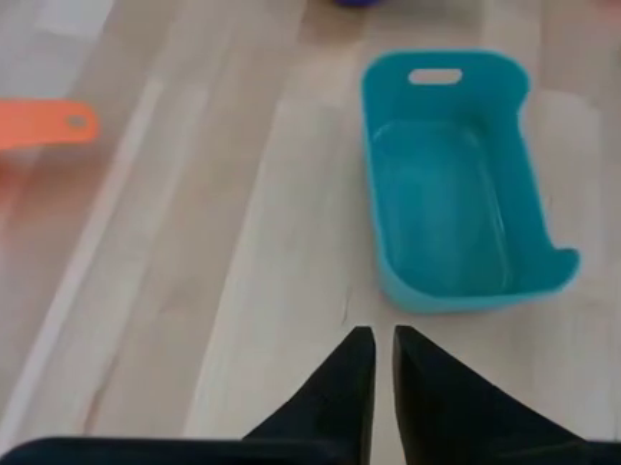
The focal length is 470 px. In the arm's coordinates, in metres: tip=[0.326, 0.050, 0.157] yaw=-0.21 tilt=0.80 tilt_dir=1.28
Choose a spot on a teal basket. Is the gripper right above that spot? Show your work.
Teal basket: at (456, 181)
Spot straight below the gripper: (331, 424)
Offset right in the picture ≈ 0.083 m
Offset up in the picture ≈ 0.156 m
Picture right, in the arm's axes = (cos(yaw), sin(yaw)) = (cos(-0.21), sin(-0.21)) = (0.978, -0.208)
Picture up, in the arm's axes = (-sin(yaw), cos(yaw)) = (0.208, 0.978)
Move = offset right × picture right + offset up × picture up = 0.083 × (0.978, -0.208) + 0.156 × (0.208, 0.978) = (0.114, 0.135) m
Target = tip + move = (0.326, 0.050) + (0.114, 0.135) = (0.440, 0.185) m
Distance to move = √(0.114² + 0.135²) = 0.177 m
Lined up (within 0.02 m)? 0.177 ≥ 0.02, so no
